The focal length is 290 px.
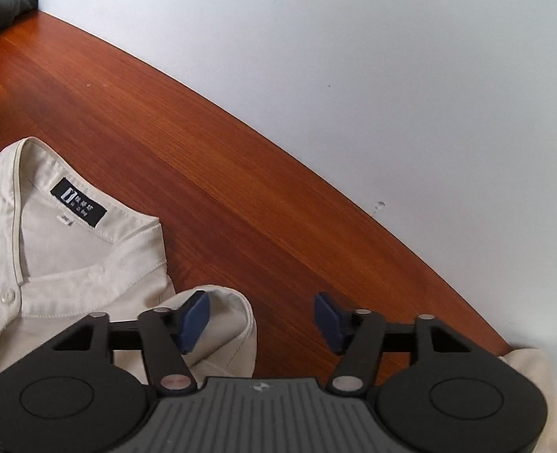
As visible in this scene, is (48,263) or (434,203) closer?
(48,263)

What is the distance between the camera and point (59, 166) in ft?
0.648

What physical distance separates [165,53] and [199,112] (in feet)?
0.287

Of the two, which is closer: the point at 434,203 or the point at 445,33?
the point at 445,33

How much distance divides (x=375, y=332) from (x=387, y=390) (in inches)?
1.16

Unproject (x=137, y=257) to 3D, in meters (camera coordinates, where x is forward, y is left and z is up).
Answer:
(0.190, 0.100, -0.022)

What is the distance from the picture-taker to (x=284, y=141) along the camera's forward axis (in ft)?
0.969

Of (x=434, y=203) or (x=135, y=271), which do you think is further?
(x=434, y=203)

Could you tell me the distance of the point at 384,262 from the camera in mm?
286

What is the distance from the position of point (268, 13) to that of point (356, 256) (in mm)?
234

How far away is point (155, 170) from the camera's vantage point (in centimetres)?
23.2

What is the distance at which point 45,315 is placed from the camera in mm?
145

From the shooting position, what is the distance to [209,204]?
0.236 metres

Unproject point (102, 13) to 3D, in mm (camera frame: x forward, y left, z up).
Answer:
(256, 226, 281)

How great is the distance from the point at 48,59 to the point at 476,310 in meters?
0.654

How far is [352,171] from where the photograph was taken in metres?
0.283

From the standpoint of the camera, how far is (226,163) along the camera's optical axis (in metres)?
0.265

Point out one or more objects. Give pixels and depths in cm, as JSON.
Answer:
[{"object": "black neck label", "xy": [79, 202], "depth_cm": 19.4}]
